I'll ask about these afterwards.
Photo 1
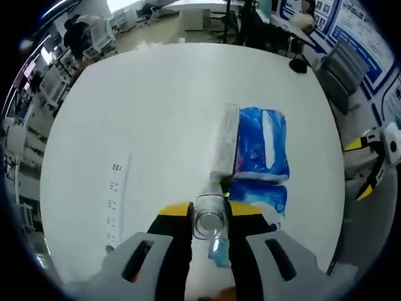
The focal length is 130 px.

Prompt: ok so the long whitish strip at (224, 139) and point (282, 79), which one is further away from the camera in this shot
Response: Probably point (282, 79).

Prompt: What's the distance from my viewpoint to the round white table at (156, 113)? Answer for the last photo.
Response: I'd say 28.6 cm.

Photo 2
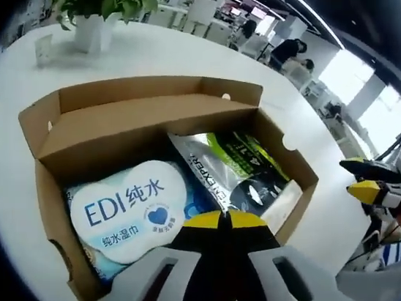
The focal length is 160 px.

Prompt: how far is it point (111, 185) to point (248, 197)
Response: Roughly 13.1 cm.

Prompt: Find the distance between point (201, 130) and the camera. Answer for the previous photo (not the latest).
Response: Depth: 26.9 cm.

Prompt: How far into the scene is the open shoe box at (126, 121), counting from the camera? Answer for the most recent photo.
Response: The camera is 13.7 cm from the open shoe box at (126, 121).

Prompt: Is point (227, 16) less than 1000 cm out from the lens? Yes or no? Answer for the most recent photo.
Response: Yes

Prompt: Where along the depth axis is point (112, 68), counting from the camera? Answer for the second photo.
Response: 30.1 cm or so.

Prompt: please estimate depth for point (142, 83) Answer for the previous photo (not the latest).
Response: Point (142, 83) sits about 32.6 cm away.

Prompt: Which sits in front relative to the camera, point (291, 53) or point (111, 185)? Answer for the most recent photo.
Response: Point (111, 185) is closer to the camera.

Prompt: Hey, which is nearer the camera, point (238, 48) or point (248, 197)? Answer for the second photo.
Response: Going with point (248, 197).

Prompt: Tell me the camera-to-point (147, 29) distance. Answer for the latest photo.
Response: The camera is 60.0 cm from point (147, 29).

